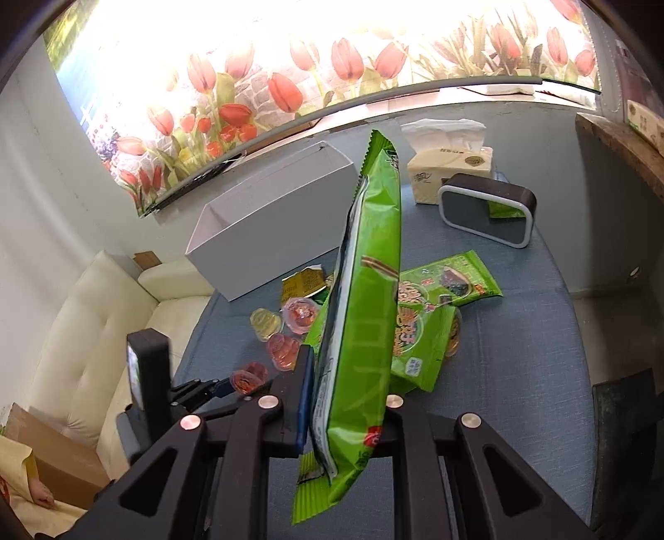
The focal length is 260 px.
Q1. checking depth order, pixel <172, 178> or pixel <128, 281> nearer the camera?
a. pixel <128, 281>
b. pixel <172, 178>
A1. b

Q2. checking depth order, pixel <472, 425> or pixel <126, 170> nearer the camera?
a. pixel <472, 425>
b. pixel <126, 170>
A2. a

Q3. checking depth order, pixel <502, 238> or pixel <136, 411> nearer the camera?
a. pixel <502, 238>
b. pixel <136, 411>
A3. b

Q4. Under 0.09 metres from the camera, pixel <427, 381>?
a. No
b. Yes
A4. a

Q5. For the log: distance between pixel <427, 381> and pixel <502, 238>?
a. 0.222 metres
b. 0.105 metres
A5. a

